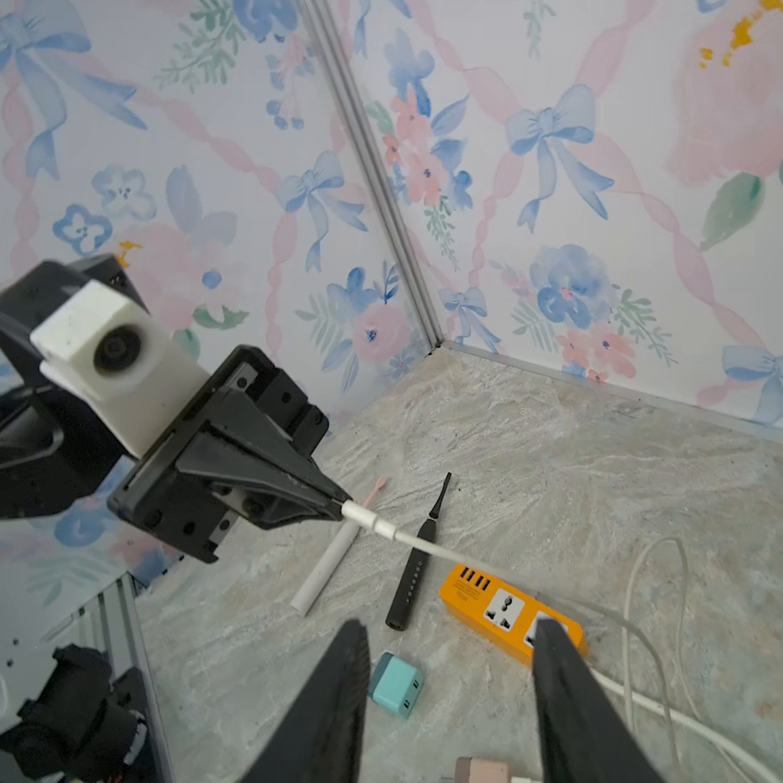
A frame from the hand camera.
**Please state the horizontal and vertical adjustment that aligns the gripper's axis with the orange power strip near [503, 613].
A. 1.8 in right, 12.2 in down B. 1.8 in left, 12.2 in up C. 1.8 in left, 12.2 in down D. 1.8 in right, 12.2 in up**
A

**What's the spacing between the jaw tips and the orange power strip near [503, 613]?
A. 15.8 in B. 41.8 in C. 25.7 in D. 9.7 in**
A

